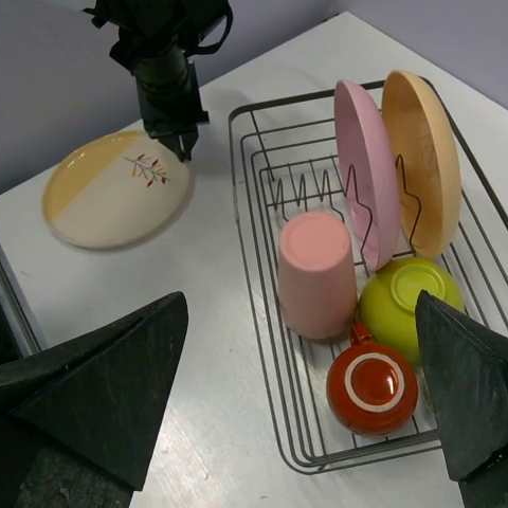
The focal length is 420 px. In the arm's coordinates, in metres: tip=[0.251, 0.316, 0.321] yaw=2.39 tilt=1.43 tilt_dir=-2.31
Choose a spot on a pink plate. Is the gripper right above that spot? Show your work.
Pink plate: at (359, 108)
Spot straight below the gripper: (331, 435)
Gap right in the picture ≈ 0.035 m
Gap up in the picture ≈ 0.229 m
Picture right, in the arm's axes = (cos(yaw), sin(yaw)) = (cos(2.39), sin(2.39)) = (-0.731, 0.683)
Picture up, in the arm's axes = (-sin(yaw), cos(yaw)) = (-0.683, -0.731)
Move = gap right · picture right + gap up · picture up = 0.035 · (-0.731, 0.683) + 0.229 · (-0.683, -0.731) = (-0.182, -0.143) m
Goal = tip + move = (0.251, 0.316) + (-0.182, -0.143) = (0.069, 0.173) m
Length of the move = √((-0.182)² + (-0.143)²) = 0.231 m
Lined up (within 0.02 m)? 0.231 ≥ 0.02, so no
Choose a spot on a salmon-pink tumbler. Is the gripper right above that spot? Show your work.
Salmon-pink tumbler: at (316, 270)
Spot straight below the gripper: (331, 435)
Gap right in the picture ≈ -0.005 m
Gap up in the picture ≈ 0.102 m
Picture right, in the arm's axes = (cos(yaw), sin(yaw)) = (cos(2.39), sin(2.39)) = (-0.731, 0.683)
Picture up, in the arm's axes = (-sin(yaw), cos(yaw)) = (-0.683, -0.731)
Move = gap right · picture right + gap up · picture up = -0.005 · (-0.731, 0.683) + 0.102 · (-0.683, -0.731) = (-0.066, -0.078) m
Goal = tip + move = (0.251, 0.316) + (-0.066, -0.078) = (0.185, 0.238) m
Length of the move = √((-0.066)² + (-0.078)²) = 0.102 m
Lined up (within 0.02 m)? 0.102 ≥ 0.02, so no
